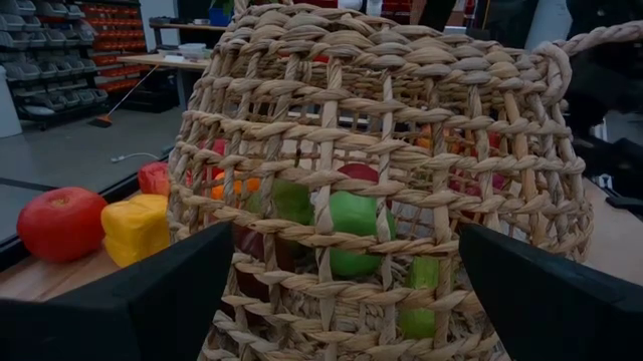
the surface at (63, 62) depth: 359 cm
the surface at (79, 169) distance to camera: 258 cm
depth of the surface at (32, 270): 32 cm
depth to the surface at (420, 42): 14 cm
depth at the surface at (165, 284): 7 cm
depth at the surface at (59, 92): 355 cm
